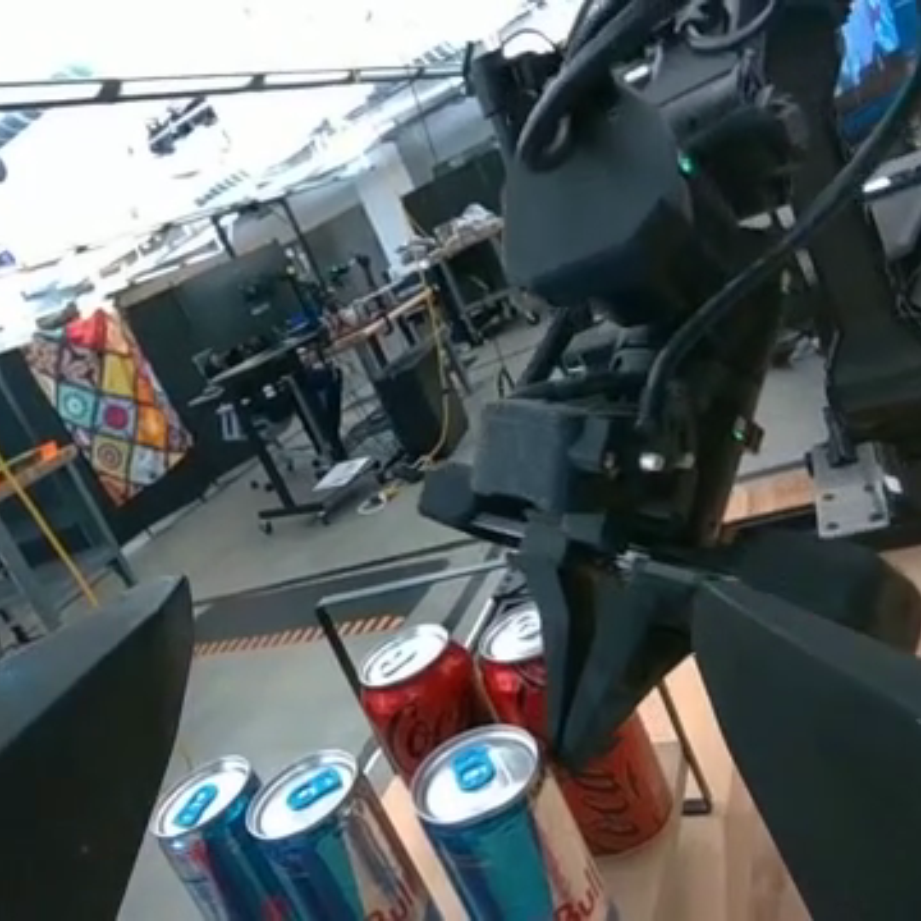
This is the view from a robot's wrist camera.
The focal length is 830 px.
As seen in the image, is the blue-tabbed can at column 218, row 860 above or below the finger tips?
Below
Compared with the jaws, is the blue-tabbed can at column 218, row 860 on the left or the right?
left
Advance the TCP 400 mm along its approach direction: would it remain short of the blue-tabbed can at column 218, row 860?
No
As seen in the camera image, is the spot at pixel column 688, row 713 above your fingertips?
No
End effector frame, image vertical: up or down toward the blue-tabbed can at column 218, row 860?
down
